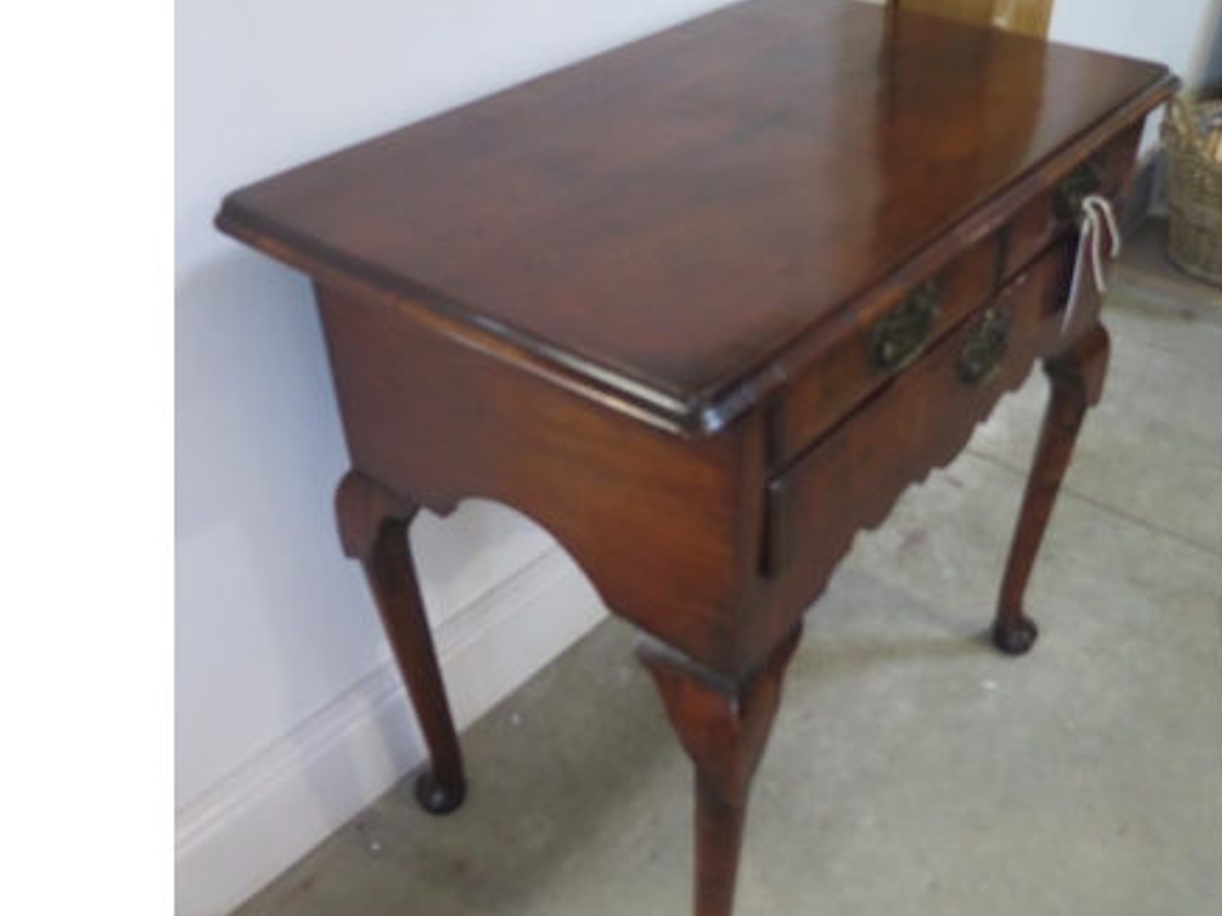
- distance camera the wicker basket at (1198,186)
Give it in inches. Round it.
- 119 inches
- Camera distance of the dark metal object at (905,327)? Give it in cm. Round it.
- 136 centimeters
